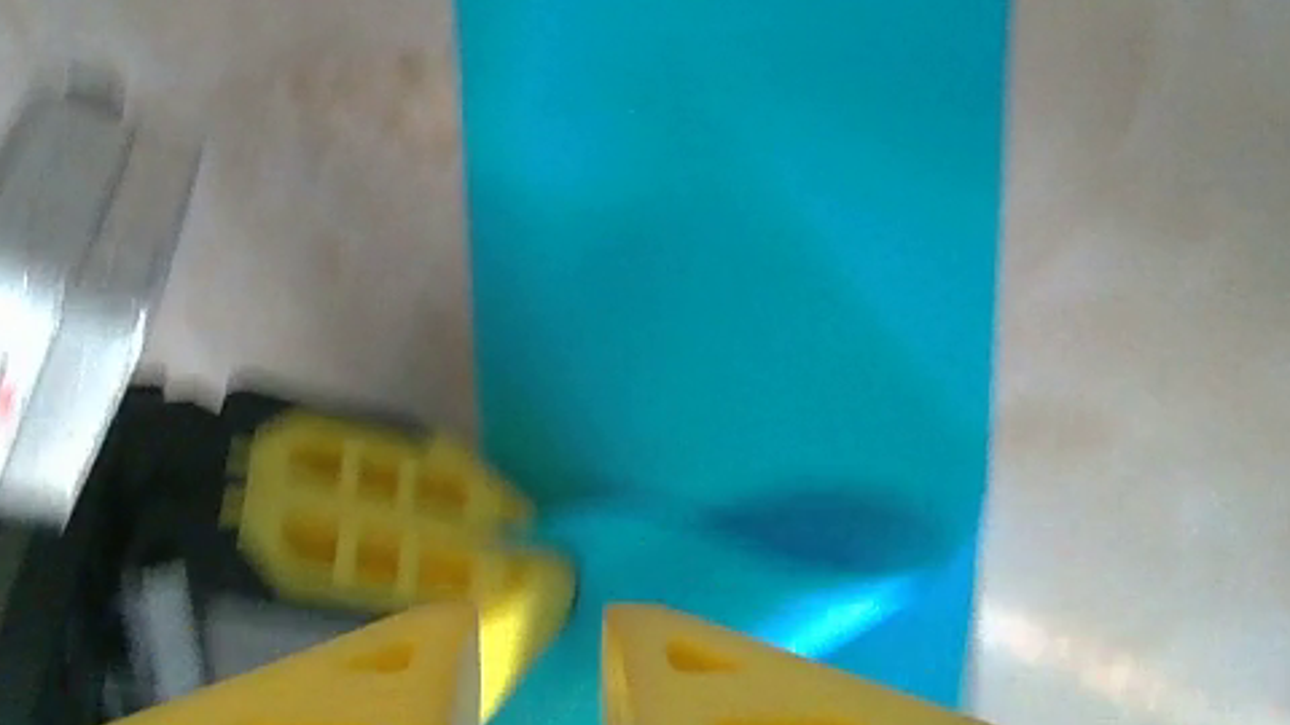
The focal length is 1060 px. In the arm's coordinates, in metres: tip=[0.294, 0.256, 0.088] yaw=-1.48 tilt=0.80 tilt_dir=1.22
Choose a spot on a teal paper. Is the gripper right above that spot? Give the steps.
Teal paper: at (737, 116)
Where the gripper would land: (918, 443)
Error right in the picture ≈ -0.030 m
Error up in the picture ≈ 0.046 m
Picture right, in the arm's axes = (cos(yaw), sin(yaw)) = (cos(-1.48), sin(-1.48)) = (0.091, -0.996)
Picture up, in the arm's axes = (-sin(yaw), cos(yaw)) = (0.996, 0.091)
Move = error right · picture right + error up · picture up = -0.030 · (0.091, -0.996) + 0.046 · (0.996, 0.091) = (0.043, 0.034) m
Goal = tip + move = (0.294, 0.256) + (0.043, 0.034) = (0.337, 0.290) m
Length of the move = √(0.043² + 0.034²) = 0.055 m
Lined up (within 0.02 m)? 0.055 ≥ 0.02, so no
